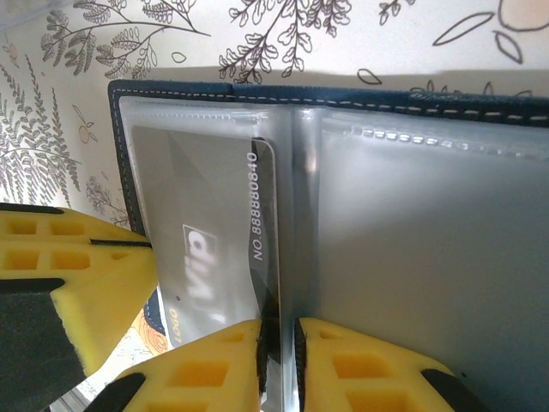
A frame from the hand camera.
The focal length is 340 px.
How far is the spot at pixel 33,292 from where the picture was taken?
~3.3 inches

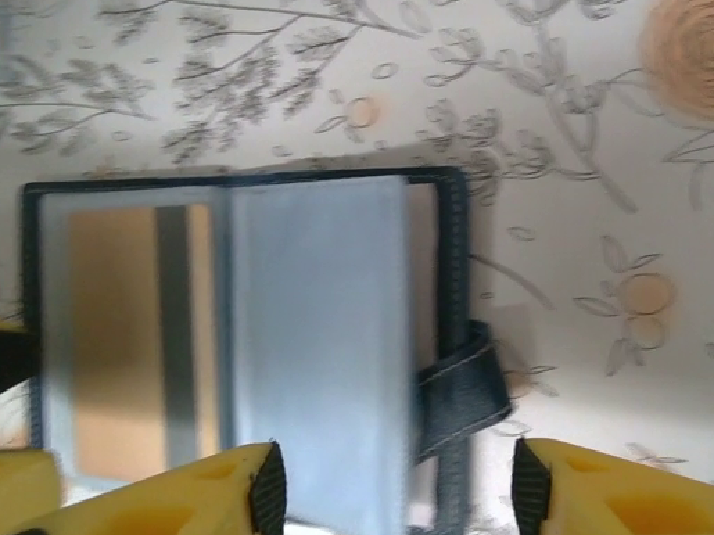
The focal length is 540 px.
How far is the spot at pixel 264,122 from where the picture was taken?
~6.7 inches

